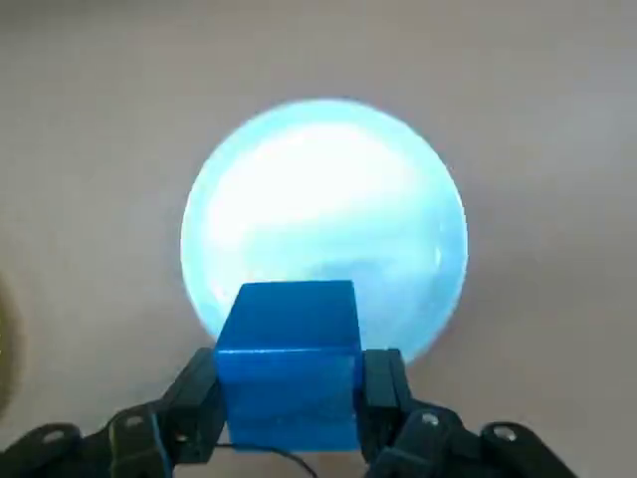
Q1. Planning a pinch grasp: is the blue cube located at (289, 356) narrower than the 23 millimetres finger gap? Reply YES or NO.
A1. NO.

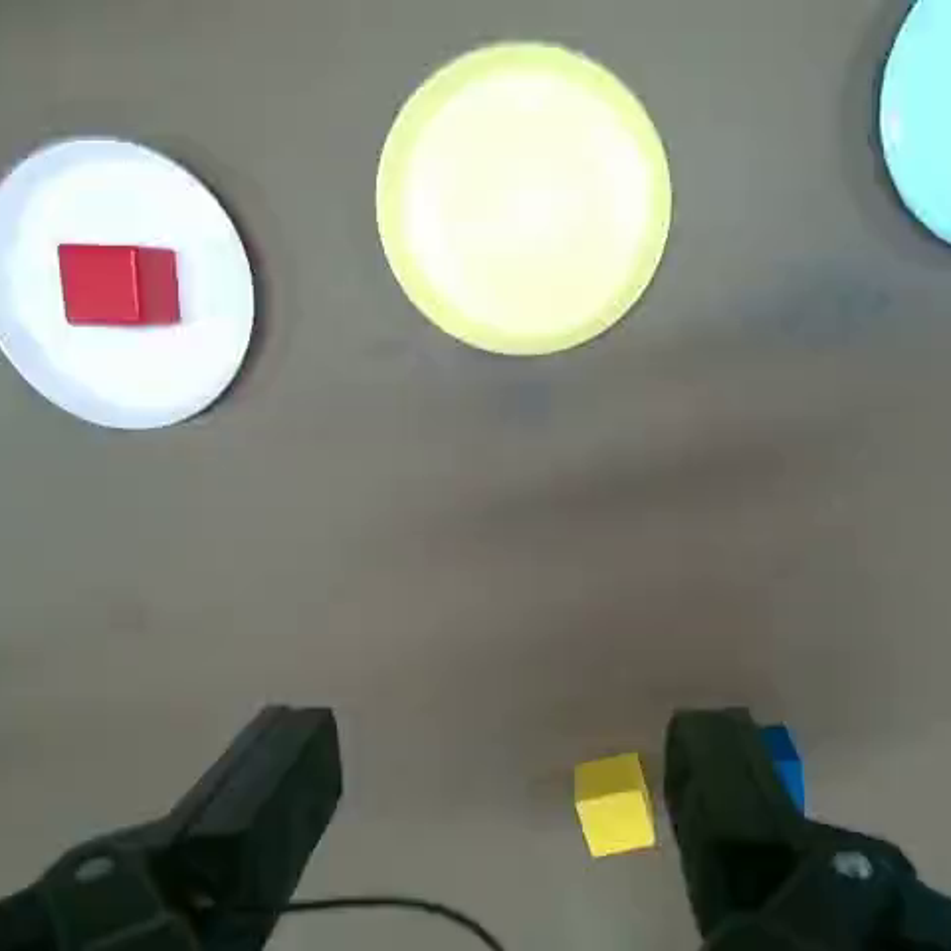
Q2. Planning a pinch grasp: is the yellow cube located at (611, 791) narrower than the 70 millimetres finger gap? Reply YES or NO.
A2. YES.

